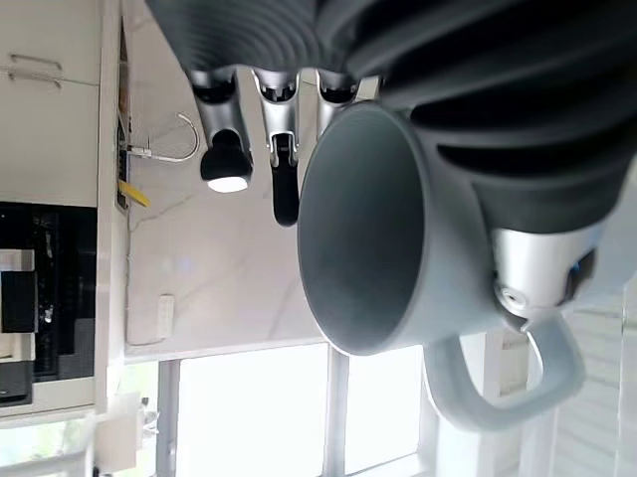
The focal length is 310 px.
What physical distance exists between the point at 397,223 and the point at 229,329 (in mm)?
1602

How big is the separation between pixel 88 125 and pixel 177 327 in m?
0.901

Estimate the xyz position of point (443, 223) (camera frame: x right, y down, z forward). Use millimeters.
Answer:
(28, -8, 73)

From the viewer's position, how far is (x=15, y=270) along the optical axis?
870 mm

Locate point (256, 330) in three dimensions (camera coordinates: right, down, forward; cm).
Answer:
(-36.9, 39.5, 165.4)

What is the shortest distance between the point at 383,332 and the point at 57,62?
4.286 ft

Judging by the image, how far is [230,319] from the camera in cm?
159.7

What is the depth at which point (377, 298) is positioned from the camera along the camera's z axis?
0.123 meters

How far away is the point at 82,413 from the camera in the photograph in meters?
0.923

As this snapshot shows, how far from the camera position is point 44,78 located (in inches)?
35.60

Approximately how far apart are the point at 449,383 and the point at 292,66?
9.6 centimetres

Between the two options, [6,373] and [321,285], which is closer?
[321,285]

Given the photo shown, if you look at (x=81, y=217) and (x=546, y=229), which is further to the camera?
(x=81, y=217)

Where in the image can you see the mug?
[368,228]

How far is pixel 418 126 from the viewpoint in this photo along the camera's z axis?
63mm

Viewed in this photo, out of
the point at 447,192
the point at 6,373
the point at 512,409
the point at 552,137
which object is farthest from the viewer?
the point at 6,373

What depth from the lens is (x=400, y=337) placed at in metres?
0.087

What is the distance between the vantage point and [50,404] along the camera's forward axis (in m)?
0.892
